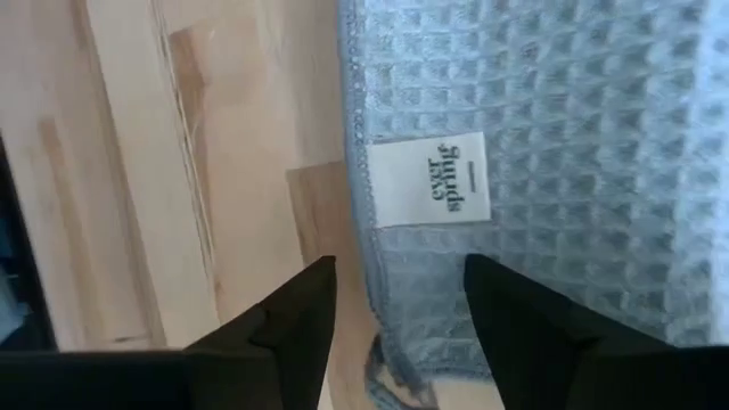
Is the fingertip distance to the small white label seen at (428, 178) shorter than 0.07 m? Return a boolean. True
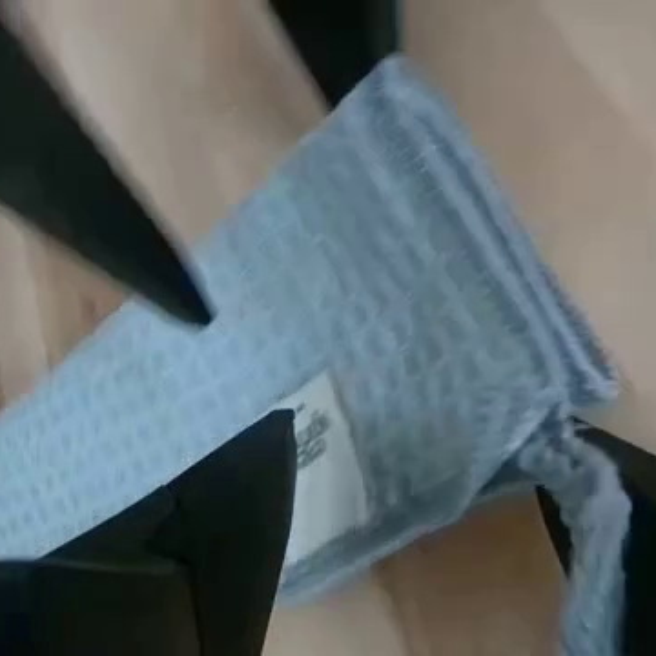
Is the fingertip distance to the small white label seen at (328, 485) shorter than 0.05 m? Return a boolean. True
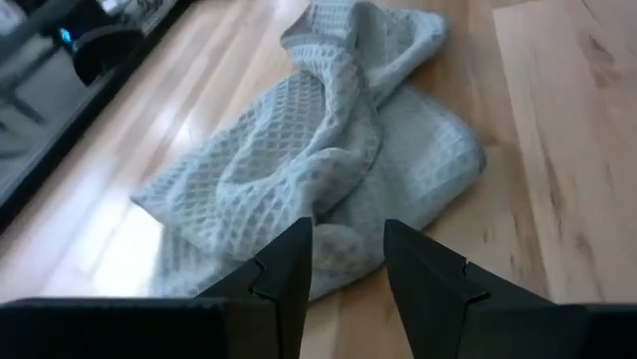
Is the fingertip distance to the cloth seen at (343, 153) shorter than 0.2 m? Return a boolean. True
